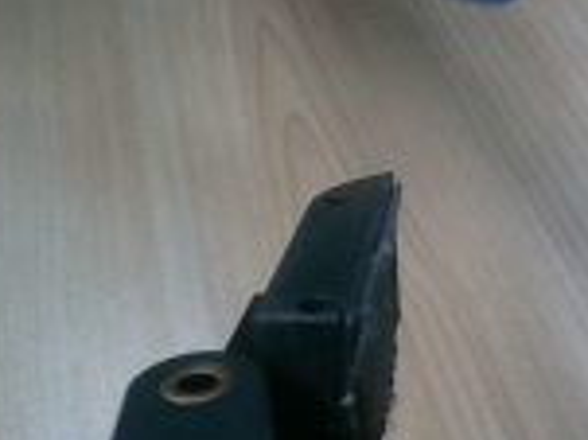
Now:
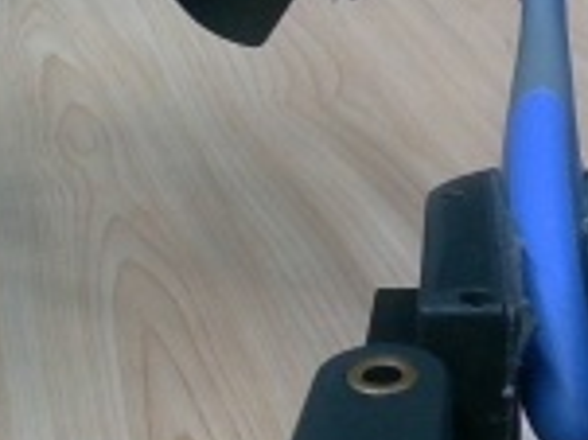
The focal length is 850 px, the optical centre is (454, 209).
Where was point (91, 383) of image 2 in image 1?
[208, 68]
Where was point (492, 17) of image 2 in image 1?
out of view
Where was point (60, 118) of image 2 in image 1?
out of view
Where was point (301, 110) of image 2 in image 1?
out of view
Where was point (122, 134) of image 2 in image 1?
out of view
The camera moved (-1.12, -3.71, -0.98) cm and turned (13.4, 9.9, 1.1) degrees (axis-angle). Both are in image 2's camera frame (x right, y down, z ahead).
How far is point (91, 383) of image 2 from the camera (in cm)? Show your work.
Same point in image 1: (208, 68)
Lens distortion: small
With the camera's turn undone = (208, 68) rotated by (-13.4, -9.9, -1.1) degrees = (41, 272)
Parallax in y = 272 − 383 = -111 px
Pixels from centre = 272 − 209 = 63 px
Depth = (focal length × move down − pixels from centre × move ahead) ÷ parallax = (850 × (-3.71) − 63 × (-0.98)) ÷ (-111) = (-3153.5 − (-61.74)) ÷ (-111) = -3091.76 ÷ (-111) = 27.9 cm
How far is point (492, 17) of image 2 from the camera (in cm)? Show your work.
Same point in image 1: out of view, so can't triangulate
Depth ≈ 49.9 cm
